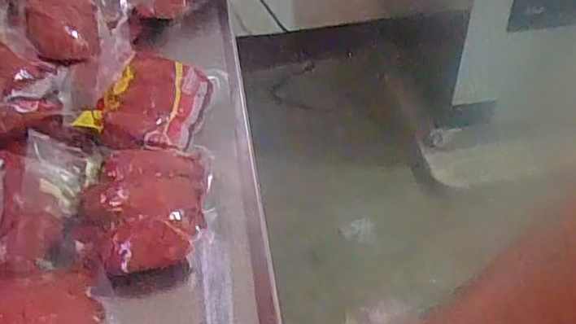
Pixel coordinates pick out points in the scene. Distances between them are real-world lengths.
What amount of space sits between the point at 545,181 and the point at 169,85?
1245 millimetres

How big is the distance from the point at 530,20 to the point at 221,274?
126.7cm

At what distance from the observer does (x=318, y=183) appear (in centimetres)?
159.0

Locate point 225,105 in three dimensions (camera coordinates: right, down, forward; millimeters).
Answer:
(-64, -58, 614)

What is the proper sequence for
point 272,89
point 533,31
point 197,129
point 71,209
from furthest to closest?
point 272,89, point 533,31, point 197,129, point 71,209

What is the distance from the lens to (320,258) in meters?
1.408

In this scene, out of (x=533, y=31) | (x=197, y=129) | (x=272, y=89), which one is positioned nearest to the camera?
(x=197, y=129)

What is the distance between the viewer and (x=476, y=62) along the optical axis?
137.4 centimetres

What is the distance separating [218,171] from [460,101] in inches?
41.54

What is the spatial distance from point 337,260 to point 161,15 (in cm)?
85.2

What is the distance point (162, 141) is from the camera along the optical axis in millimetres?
525

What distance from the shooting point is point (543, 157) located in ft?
5.033

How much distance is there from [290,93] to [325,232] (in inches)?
22.08

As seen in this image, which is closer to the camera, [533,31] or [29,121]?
[29,121]

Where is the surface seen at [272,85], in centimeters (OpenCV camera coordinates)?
(-4.8, -23.1, 181.3)

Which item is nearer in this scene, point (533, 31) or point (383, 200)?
point (533, 31)

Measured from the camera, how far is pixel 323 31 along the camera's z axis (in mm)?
1880

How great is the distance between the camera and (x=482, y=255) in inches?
58.03

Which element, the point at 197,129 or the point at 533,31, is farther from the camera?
the point at 533,31

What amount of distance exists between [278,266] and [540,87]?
778mm

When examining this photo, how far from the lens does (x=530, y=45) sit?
1.391m

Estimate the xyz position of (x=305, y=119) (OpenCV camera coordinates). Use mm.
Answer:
(57, -139, 1939)

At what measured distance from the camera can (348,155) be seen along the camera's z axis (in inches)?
79.36
